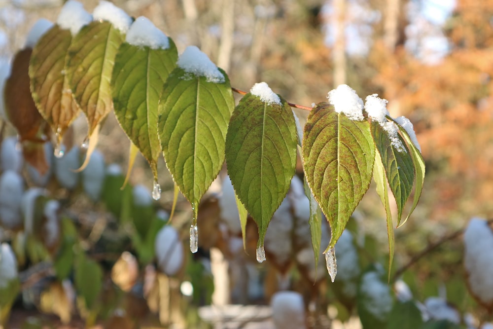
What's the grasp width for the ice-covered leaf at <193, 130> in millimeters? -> 33
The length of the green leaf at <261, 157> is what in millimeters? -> 67
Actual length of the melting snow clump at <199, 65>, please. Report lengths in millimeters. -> 25
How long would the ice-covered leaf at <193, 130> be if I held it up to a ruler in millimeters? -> 77
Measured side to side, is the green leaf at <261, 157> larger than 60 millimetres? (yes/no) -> no
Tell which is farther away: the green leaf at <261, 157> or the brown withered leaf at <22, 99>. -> brown withered leaf
